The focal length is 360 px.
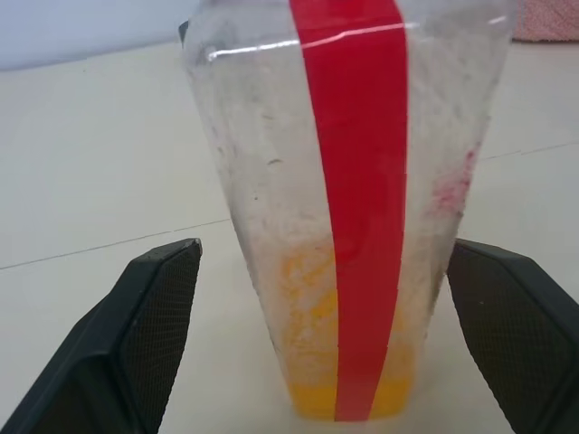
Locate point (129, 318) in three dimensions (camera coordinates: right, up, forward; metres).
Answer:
(-0.027, -0.017, 0.061)

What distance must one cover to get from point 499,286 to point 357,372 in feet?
0.135

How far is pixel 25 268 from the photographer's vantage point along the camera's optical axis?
0.667ft

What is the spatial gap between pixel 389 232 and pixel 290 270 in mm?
21

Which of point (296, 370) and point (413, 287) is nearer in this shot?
point (413, 287)

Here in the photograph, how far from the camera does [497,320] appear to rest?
7.3cm

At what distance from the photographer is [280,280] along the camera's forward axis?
75 mm

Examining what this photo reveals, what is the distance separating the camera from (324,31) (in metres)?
0.050

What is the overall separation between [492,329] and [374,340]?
2.5cm

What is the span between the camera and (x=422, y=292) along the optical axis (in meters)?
0.079

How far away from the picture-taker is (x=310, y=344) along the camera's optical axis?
87 millimetres

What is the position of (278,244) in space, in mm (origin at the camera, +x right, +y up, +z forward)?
(-2, -5, 69)

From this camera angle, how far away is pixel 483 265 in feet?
0.254

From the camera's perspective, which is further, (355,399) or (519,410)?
(355,399)

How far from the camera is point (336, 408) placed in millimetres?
105

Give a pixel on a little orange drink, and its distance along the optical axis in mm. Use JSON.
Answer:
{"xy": [311, 362], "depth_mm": 93}

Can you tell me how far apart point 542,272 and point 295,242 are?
0.049 metres
